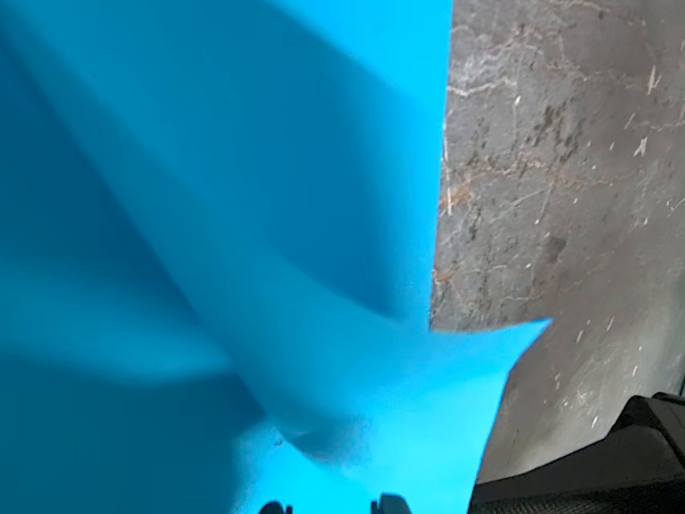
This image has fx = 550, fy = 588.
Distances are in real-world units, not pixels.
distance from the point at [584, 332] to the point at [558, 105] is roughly 0.112 metres
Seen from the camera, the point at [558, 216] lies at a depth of 0.170 metres.
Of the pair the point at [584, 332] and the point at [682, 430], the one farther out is the point at [584, 332].
